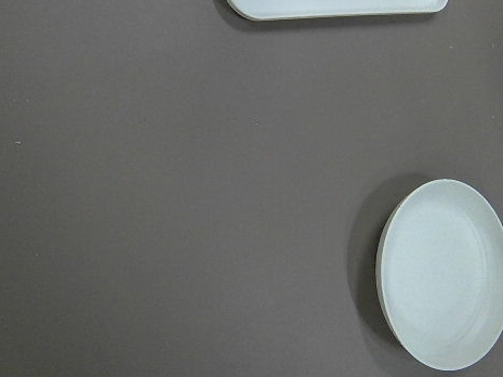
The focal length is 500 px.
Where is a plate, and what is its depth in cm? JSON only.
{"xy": [444, 272], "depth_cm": 55.7}
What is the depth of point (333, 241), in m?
0.502
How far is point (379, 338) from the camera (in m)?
0.514
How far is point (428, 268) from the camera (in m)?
0.548
